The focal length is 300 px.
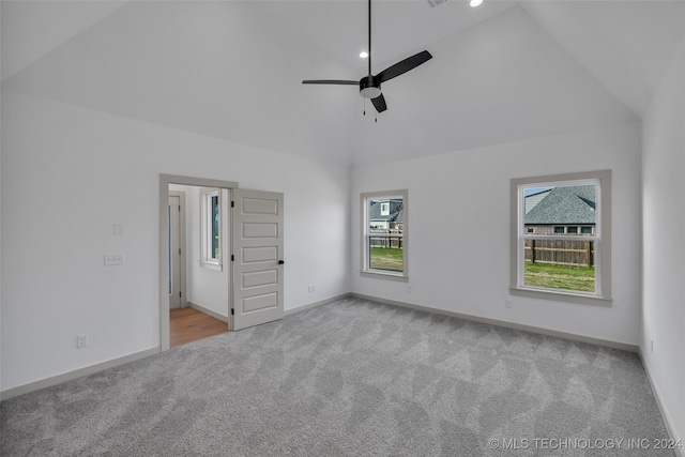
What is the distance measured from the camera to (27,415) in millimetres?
2352

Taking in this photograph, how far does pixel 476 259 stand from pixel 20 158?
542cm

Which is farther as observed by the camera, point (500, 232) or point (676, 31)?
point (500, 232)

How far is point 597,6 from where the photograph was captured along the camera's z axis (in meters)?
2.13

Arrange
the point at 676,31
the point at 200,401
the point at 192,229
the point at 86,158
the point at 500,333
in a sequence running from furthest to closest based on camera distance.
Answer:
the point at 192,229 → the point at 500,333 → the point at 86,158 → the point at 200,401 → the point at 676,31

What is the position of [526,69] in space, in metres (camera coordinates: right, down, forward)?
(2.14, -1.86, 3.46)

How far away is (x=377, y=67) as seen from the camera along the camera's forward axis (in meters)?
4.17

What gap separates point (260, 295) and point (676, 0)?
4.81 m

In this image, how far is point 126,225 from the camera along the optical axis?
3.28 metres

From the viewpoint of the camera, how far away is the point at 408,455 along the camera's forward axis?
193 centimetres

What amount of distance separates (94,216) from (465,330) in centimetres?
472

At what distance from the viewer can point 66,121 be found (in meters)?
2.90

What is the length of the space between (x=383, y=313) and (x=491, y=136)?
3.23m

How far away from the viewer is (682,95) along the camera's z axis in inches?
74.3

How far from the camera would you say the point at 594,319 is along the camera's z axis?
3.69 metres

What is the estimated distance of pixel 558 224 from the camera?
13.3 ft

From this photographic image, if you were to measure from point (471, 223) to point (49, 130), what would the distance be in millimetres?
5188

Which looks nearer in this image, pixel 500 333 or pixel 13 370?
pixel 13 370

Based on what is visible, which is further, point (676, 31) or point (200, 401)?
point (200, 401)

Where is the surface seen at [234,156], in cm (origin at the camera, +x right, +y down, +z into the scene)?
(-155, -104, 430)

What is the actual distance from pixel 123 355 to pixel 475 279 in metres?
4.70

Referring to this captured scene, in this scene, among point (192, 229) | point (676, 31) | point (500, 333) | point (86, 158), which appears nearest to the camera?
point (676, 31)

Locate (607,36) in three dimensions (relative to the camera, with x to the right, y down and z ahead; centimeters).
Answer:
(212, -154, 239)
